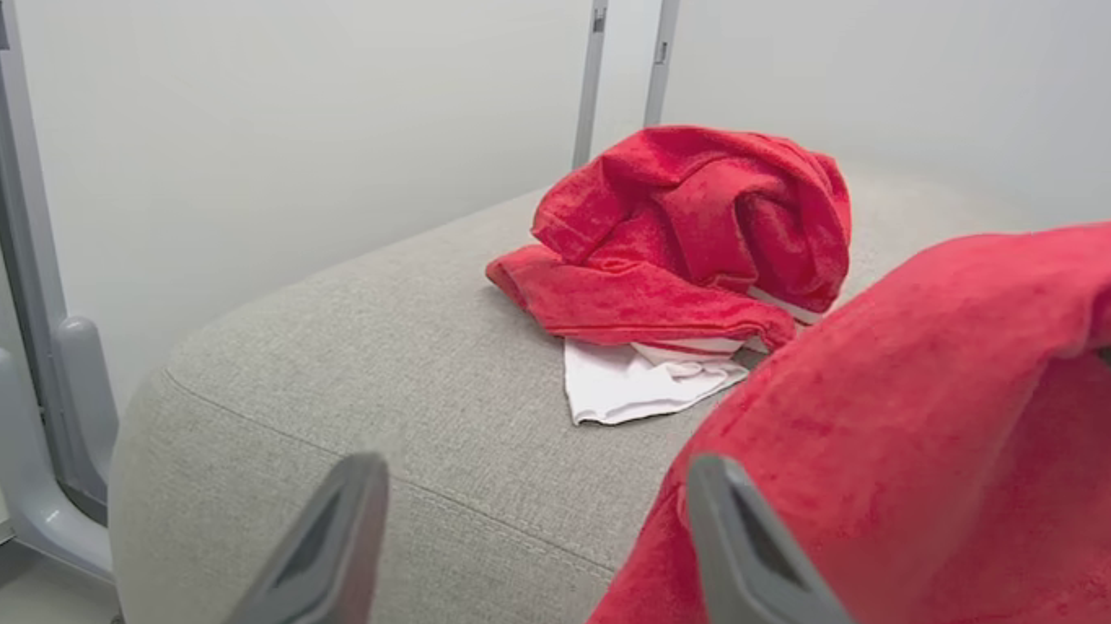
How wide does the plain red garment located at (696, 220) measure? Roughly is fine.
17 cm.

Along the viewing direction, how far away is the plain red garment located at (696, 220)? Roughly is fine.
43 cm.

